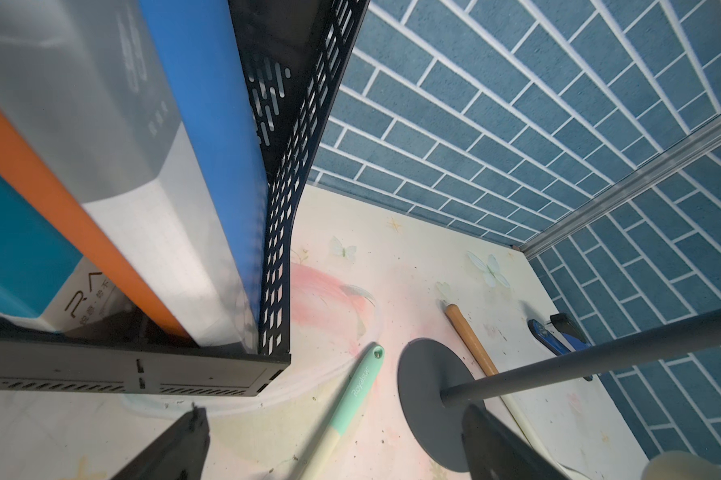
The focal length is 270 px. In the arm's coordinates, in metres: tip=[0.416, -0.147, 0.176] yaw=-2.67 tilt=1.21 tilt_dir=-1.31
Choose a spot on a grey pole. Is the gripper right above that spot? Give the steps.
Grey pole: at (590, 359)
Going straight down, the gripper lands at: (230, 459)
Gap right in the picture ≈ 0.212 m
Gap up in the picture ≈ 0.052 m
Picture right, in the arm's axes = (cos(yaw), sin(yaw)) = (cos(-2.67), sin(-2.67)) = (-0.891, -0.454)
Picture up, in the arm's axes = (-sin(yaw), cos(yaw)) = (0.454, -0.891)
Move = gap right · picture right + gap up · picture up = 0.212 · (-0.891, -0.454) + 0.052 · (0.454, -0.891) = (-0.165, -0.143) m
Target = tip + move = (0.416, -0.147) + (-0.165, -0.143) = (0.251, -0.290) m
Distance to move = √((-0.165)² + (-0.143)²) = 0.218 m
Lined up (within 0.02 m)? 0.218 ≥ 0.02, so no
